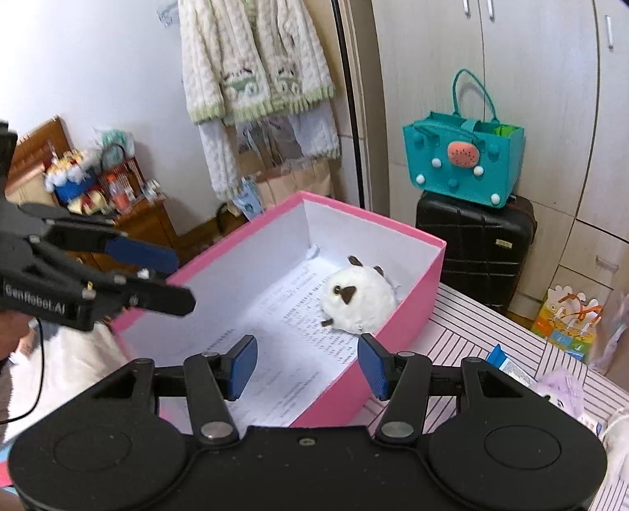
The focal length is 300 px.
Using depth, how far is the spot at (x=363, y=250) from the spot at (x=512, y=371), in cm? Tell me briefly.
distance from the spot at (x=363, y=250) to the spot at (x=512, y=371) is roughly 22.8 cm
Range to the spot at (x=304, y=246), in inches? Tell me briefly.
The spot at (x=304, y=246) has a depth from the camera of 17.4 in.
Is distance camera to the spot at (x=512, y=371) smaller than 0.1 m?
no
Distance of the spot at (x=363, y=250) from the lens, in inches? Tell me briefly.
The estimated depth of the spot at (x=363, y=250) from the camera is 14.7 in.
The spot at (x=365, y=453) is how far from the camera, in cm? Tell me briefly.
The distance from the camera to the spot at (x=365, y=453) is 4.9 cm.
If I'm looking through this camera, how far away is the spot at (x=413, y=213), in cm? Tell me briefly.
The camera is separated from the spot at (x=413, y=213) by 113.7 cm.
